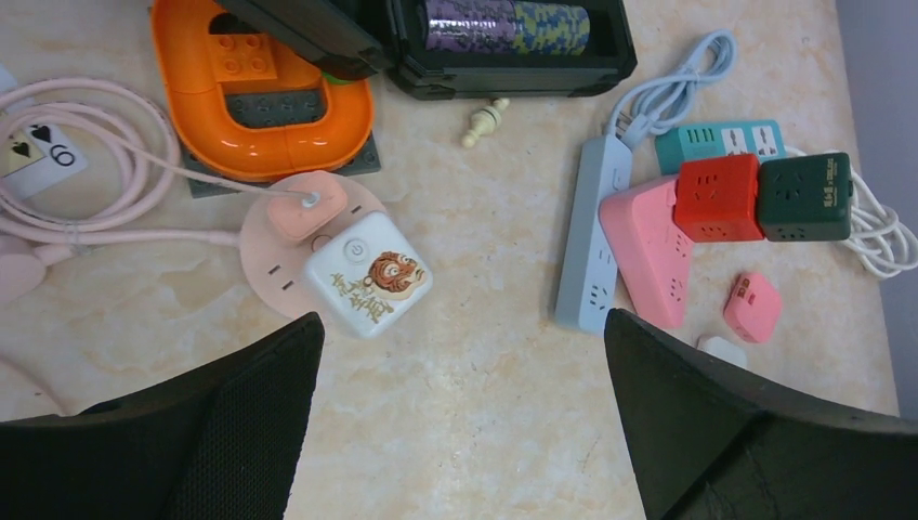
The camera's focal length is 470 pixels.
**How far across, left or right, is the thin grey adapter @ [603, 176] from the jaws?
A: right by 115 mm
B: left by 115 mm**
A

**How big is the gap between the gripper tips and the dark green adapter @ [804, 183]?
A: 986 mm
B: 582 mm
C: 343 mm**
C

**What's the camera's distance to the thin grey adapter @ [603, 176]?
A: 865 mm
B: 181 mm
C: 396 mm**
C

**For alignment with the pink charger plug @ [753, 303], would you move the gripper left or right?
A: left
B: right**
B

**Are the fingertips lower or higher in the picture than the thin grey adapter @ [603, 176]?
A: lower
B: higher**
A

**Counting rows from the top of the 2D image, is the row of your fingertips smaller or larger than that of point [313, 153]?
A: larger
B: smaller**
A

